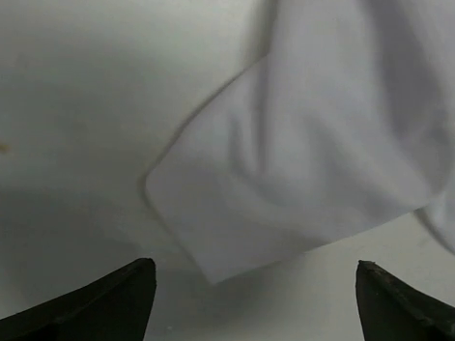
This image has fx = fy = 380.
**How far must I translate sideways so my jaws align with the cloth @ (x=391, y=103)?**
right by 5.9 centimetres

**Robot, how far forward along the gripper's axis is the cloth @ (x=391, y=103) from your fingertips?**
6.2 centimetres

